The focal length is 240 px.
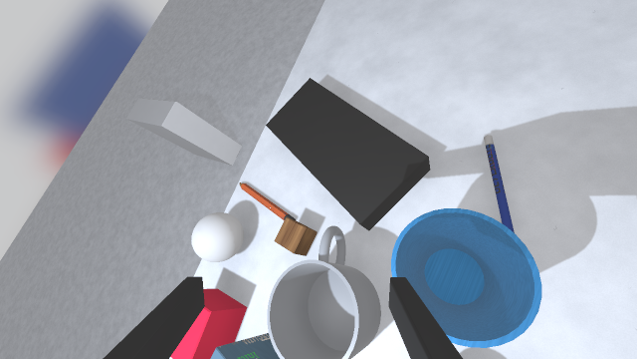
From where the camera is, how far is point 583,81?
241 mm

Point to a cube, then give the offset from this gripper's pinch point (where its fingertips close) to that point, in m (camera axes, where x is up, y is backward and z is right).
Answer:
(296, 236), offset (-0.015, -0.170, -0.016)

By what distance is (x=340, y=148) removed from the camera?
0.294 meters

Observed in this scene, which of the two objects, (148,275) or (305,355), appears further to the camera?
(148,275)

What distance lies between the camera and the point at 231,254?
12.61 inches

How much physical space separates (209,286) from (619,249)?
43.8cm

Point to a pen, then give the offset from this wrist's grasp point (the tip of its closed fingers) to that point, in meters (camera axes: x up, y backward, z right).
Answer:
(498, 182), offset (0.049, -0.123, 0.184)

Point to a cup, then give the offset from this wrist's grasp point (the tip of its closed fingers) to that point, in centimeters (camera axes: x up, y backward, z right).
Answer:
(470, 275), offset (-3.6, -11.0, 14.9)

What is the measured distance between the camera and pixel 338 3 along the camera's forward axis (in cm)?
46.1

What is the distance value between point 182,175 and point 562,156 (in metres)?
2.194

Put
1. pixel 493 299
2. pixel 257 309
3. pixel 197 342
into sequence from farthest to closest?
pixel 257 309, pixel 197 342, pixel 493 299

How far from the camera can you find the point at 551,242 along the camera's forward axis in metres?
0.208

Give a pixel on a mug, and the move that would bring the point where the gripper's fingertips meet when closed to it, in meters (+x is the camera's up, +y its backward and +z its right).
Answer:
[322,307], offset (-0.090, -0.156, 0.015)

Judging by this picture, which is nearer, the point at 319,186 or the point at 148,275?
the point at 319,186

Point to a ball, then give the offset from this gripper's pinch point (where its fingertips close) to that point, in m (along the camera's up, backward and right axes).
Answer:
(217, 237), offset (-0.021, -0.191, -0.116)

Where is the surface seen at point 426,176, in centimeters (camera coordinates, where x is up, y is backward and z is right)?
(0.4, -27.5, 12.2)

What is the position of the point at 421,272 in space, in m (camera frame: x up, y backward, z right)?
(-0.087, -0.226, 0.096)

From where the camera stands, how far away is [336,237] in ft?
0.843

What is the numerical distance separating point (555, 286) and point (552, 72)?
0.707 ft

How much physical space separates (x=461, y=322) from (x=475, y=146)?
181mm

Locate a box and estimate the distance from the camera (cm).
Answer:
(348, 153), 28.7 cm

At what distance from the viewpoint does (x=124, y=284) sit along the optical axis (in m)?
1.789

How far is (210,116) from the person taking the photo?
6.906 feet
